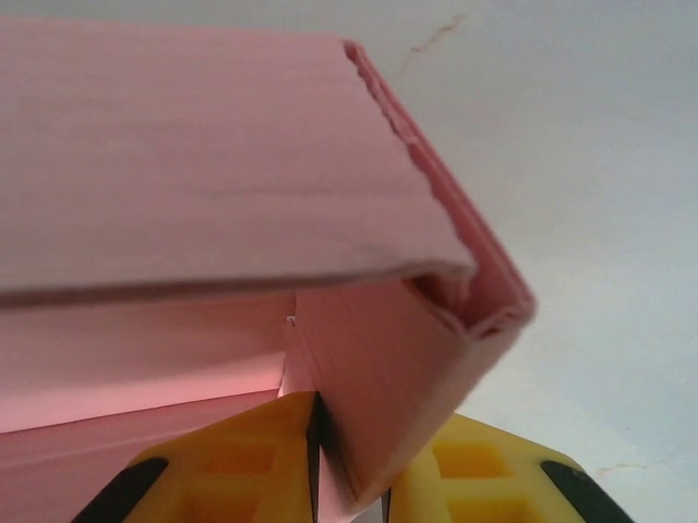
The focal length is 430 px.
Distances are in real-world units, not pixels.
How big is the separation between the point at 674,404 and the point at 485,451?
141 millimetres

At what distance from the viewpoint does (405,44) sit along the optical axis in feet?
0.38

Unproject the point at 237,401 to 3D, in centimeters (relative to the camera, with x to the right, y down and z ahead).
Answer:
(-3.3, 4.2, 12.7)

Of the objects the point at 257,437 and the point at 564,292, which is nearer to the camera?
the point at 257,437

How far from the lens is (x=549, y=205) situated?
0.444ft

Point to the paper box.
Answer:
[196,153]

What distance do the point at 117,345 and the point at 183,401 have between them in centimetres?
2.7

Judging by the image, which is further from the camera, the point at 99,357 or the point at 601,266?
the point at 601,266

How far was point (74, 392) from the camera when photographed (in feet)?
0.37

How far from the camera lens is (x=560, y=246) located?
139mm

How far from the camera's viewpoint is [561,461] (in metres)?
0.06

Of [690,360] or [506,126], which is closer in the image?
[506,126]

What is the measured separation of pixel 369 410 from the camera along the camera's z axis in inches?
2.71

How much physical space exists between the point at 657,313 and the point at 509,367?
61 millimetres

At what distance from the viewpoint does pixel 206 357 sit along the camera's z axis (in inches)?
4.69

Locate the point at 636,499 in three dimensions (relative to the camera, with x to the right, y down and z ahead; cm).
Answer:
(11.4, 9.4, 16.7)

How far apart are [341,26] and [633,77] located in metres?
0.10

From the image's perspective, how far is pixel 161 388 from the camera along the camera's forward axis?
0.397 ft
